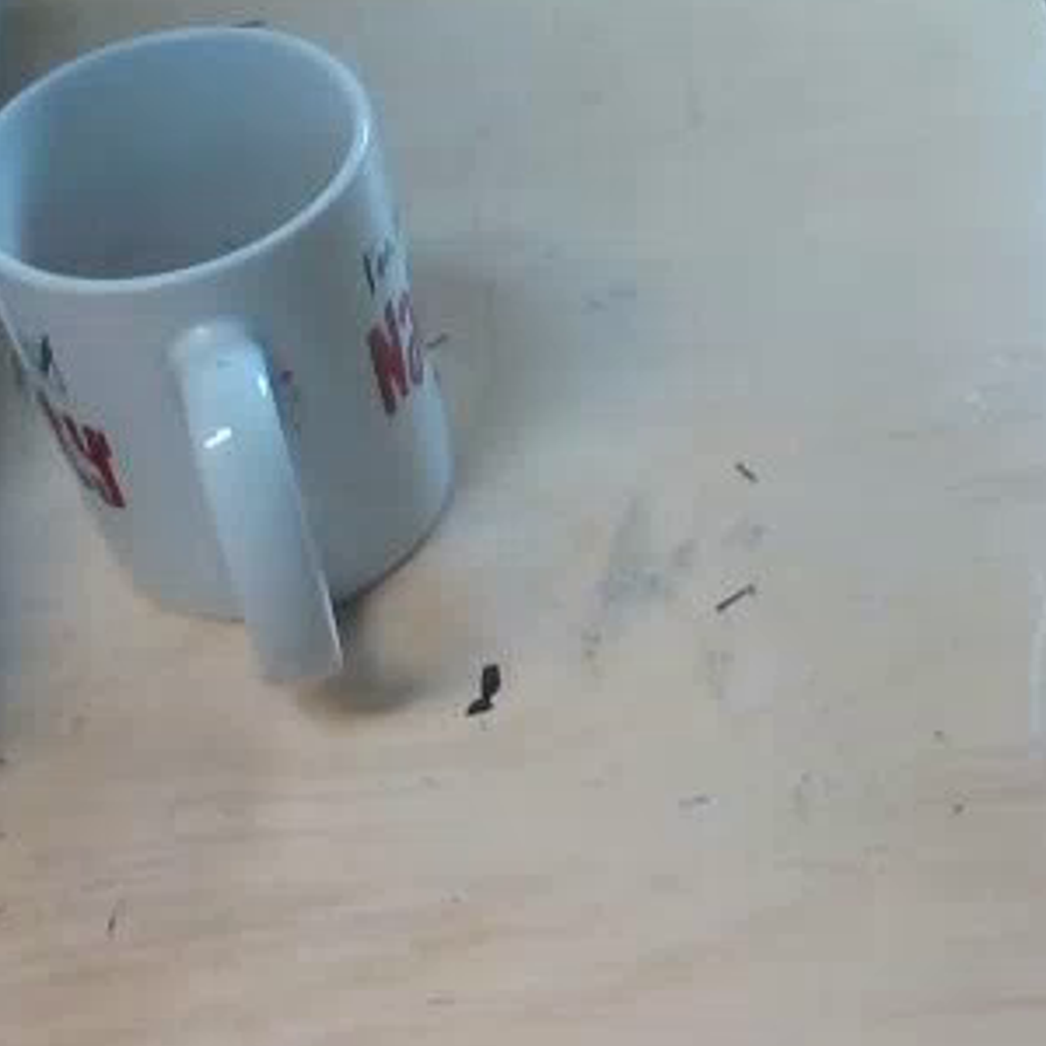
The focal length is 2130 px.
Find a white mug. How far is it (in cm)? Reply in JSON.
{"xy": [180, 222], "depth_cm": 46.9}
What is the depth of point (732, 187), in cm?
54.0
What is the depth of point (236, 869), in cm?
41.9
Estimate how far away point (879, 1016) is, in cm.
37.9
